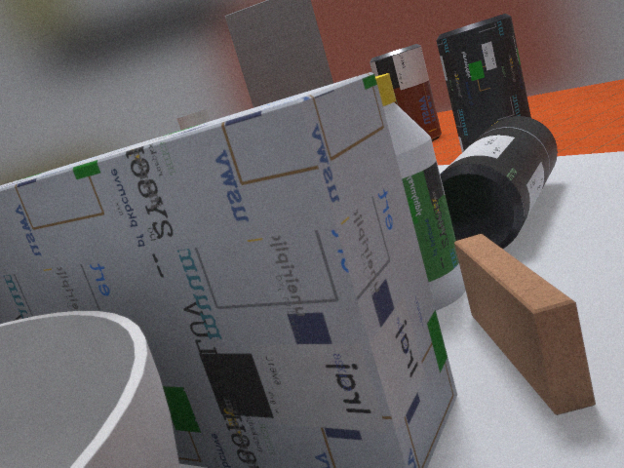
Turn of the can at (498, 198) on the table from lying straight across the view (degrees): 61°
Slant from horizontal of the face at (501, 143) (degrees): 23°
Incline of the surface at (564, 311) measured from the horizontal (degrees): 89°
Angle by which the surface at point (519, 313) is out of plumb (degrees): 0°
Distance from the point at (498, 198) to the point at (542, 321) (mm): 142mm
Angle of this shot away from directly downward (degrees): 75°
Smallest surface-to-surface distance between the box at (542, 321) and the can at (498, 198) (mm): 62mm
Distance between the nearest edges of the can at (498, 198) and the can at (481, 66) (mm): 104mm
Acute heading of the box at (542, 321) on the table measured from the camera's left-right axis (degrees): 87°
